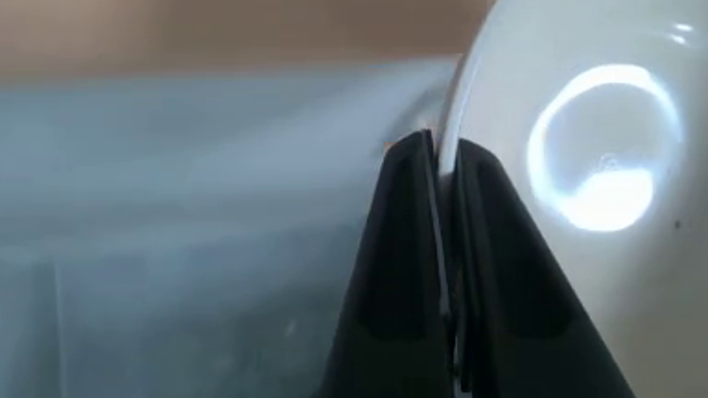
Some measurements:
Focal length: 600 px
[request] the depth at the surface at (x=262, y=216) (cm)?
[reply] 88 centimeters
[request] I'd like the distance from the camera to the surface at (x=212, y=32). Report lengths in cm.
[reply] 24 centimeters
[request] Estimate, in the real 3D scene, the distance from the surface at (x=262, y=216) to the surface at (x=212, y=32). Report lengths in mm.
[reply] 657 millimeters
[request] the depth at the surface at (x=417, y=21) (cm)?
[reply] 25 centimeters
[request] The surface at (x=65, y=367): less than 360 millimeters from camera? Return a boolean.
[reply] false
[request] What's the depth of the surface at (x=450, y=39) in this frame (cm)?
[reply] 26 centimeters
